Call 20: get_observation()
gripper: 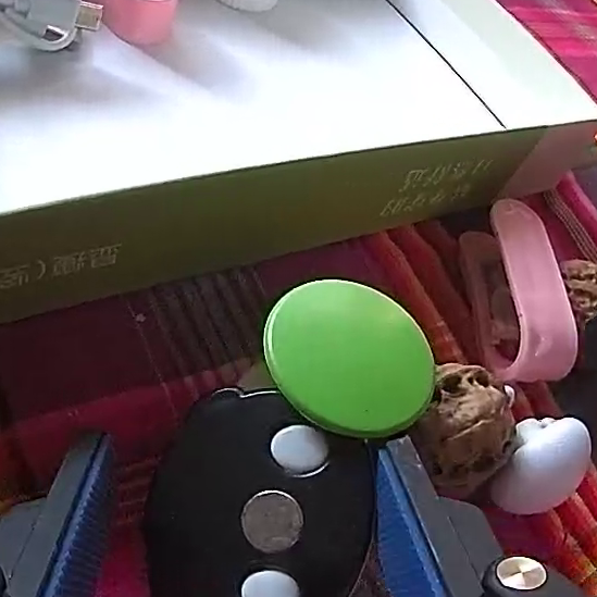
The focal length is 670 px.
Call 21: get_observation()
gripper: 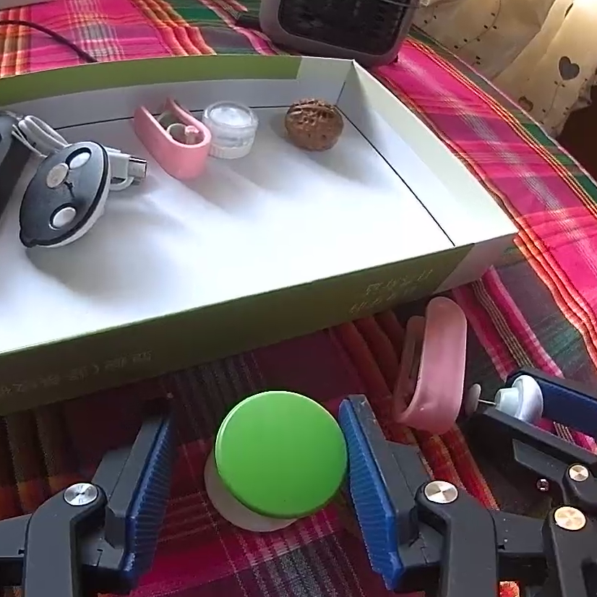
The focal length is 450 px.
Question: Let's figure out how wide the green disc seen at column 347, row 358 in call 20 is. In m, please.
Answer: About 0.033m

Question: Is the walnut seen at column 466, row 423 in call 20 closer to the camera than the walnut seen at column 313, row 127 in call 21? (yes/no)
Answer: Yes

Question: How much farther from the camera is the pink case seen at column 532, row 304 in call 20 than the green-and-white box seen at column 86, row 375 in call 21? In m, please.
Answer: 0.035m

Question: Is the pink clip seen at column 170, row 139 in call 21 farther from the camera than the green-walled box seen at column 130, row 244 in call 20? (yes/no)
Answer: Yes

